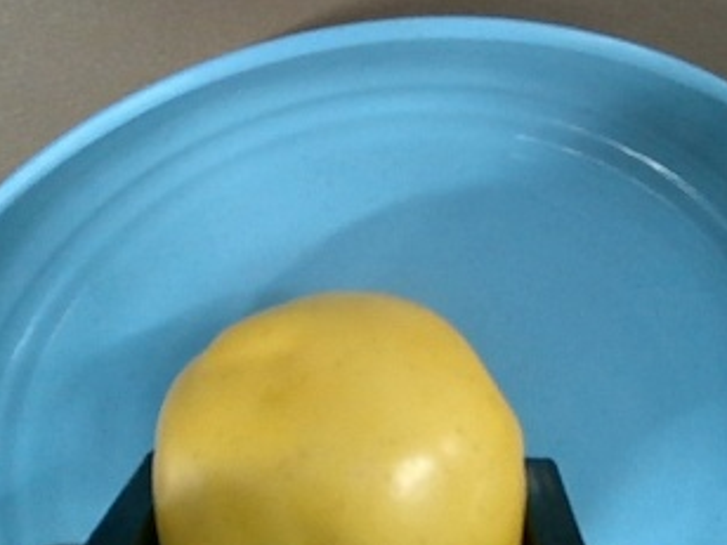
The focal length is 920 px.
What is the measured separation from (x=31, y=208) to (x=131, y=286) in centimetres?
2.3

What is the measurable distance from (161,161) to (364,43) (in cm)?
4.0

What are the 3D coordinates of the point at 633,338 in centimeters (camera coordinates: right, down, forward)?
(5.0, 1.2, 16.7)

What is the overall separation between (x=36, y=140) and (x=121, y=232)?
2.1cm

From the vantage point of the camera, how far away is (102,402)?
167 mm

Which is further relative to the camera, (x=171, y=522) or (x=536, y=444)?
(x=536, y=444)

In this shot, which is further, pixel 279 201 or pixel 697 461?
pixel 697 461

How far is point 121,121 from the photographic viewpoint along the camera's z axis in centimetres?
12.7

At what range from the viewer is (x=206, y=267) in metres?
0.157

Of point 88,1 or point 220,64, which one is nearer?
point 220,64

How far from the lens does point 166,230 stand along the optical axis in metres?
0.153

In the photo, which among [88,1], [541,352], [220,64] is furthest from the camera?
[541,352]

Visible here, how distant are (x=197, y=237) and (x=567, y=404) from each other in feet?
0.246

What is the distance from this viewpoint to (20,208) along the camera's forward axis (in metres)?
0.140

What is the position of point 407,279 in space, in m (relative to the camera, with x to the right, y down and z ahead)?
(0.008, 0.001, 0.161)

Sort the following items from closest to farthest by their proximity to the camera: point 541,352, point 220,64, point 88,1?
point 220,64 → point 88,1 → point 541,352

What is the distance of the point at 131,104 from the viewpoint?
0.125 meters

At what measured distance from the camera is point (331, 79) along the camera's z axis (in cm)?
13.9

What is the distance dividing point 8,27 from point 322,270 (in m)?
0.065

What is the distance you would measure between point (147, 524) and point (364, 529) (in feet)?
0.119

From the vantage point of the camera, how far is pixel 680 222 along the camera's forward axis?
0.512 feet

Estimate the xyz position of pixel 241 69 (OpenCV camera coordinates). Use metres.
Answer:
(-0.017, -0.028, 0.125)

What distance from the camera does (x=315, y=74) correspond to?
0.137 meters
